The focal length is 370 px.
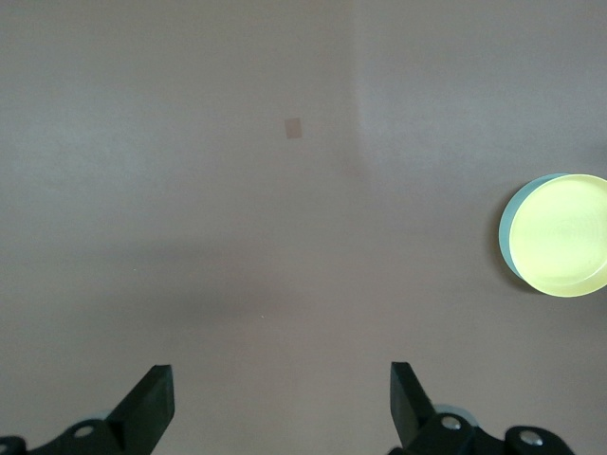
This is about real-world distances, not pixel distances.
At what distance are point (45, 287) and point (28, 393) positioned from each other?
7.69 inches

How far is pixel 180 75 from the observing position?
55.4 cm

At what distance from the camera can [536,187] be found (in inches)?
21.25

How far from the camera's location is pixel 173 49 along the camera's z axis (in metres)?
0.549

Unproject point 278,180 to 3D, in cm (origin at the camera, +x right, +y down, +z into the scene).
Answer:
(-4.4, -7.9, 57.2)

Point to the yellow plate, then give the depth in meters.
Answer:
[564,236], 0.565 meters

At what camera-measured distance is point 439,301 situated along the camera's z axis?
592 millimetres

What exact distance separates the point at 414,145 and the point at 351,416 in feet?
1.508

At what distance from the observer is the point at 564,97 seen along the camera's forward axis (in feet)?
1.790

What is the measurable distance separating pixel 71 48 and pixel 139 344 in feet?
1.567

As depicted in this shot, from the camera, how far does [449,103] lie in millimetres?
551

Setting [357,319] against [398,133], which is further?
[357,319]

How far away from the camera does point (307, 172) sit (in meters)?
0.569

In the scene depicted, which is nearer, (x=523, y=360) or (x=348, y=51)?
(x=348, y=51)

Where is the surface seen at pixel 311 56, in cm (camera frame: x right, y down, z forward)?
(0.8, -26.2, 54.6)

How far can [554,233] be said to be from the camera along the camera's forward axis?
565mm

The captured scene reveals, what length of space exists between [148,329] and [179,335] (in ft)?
0.175
